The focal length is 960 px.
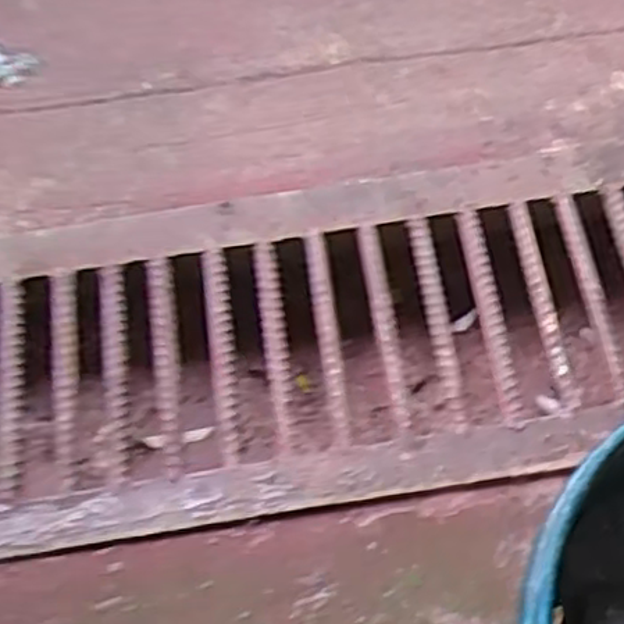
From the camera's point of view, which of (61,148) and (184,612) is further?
(61,148)

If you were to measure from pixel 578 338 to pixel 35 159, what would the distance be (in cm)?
59.8

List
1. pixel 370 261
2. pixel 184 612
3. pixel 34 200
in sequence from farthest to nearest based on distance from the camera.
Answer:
pixel 34 200
pixel 370 261
pixel 184 612

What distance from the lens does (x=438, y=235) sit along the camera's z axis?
37.24 inches

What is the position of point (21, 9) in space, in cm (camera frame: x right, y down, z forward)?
(-32.9, -34.3, 114.9)

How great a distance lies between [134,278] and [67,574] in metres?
0.302

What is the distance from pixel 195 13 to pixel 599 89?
0.454 metres

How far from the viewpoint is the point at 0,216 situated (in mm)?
1005

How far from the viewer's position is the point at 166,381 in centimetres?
101.2

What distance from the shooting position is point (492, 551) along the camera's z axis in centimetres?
77.7

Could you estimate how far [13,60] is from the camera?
111.4 cm

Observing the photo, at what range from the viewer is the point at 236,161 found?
3.271ft

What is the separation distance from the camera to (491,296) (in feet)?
3.151

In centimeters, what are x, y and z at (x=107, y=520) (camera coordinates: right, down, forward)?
(-17.3, 17.7, 81.3)

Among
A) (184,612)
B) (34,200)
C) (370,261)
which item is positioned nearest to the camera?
(184,612)

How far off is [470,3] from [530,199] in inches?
10.46

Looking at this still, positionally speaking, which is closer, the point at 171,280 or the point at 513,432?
the point at 513,432

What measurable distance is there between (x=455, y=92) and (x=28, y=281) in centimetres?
47.4

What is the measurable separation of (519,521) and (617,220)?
0.324 meters

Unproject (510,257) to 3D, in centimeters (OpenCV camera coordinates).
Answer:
(19.8, -5.4, 95.1)

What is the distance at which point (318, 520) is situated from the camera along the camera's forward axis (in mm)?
800

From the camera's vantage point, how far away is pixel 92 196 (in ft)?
3.301
